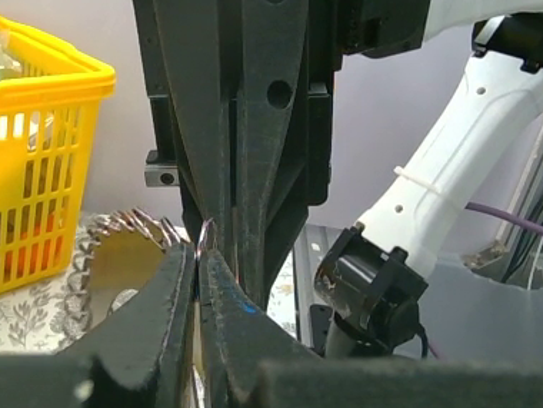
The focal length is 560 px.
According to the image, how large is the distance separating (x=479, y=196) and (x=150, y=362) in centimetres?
76.7

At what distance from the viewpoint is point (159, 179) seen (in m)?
0.240

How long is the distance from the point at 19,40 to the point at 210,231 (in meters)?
0.549

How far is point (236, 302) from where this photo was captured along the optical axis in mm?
102

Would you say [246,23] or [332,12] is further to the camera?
[332,12]

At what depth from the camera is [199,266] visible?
4.98 inches

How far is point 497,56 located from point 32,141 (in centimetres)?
41.7

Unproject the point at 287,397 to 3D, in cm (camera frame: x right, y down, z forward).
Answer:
(0.1, 1.1, 3.3)

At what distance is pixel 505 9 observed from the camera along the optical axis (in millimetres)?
402

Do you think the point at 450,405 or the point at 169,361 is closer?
the point at 450,405

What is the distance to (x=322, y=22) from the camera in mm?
218

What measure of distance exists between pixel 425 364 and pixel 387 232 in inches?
18.43

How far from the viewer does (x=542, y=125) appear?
732 mm

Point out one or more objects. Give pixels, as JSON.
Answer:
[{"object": "keyring", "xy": [130, 224]}]

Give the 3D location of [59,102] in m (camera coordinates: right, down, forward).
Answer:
(-0.193, -0.092, 0.489)

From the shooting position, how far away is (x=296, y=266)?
2.394 ft

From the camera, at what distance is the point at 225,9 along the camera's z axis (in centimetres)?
18.2

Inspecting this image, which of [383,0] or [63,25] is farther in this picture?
[63,25]
